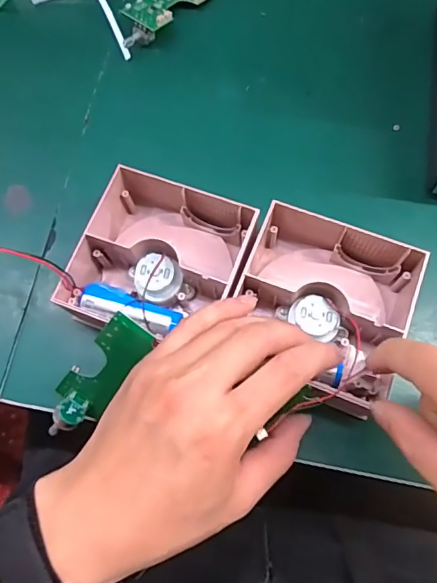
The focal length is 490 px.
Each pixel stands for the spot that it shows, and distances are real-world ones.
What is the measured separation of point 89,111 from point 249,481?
30.0cm

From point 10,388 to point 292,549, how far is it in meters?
0.269

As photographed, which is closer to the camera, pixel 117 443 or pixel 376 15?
pixel 117 443

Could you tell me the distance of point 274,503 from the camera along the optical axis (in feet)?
1.506

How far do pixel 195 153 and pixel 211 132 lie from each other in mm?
24

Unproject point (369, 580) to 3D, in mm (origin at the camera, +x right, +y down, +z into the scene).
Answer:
(121, 229, 408)

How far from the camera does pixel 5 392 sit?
0.336 m

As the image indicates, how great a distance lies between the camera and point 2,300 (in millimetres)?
349

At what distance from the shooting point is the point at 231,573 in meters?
0.434

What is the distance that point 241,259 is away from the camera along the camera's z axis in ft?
0.972

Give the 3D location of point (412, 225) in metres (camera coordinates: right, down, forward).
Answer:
(0.137, -0.047, 0.345)

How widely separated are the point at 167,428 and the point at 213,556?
0.280 metres

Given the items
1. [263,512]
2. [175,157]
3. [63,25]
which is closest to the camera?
[175,157]

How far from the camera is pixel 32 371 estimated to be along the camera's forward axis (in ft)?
1.119

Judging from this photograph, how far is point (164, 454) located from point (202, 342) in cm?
6.0

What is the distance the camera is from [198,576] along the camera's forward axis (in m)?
0.445

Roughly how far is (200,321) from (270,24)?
10.91 inches

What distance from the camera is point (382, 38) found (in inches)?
15.10

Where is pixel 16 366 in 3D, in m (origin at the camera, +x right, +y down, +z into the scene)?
(-0.139, 0.051, 0.340)

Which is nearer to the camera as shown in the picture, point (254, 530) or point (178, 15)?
point (178, 15)

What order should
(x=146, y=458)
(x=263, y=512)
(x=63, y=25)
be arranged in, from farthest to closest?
(x=263, y=512), (x=63, y=25), (x=146, y=458)

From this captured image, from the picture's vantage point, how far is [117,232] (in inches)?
13.90

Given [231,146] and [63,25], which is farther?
[63,25]
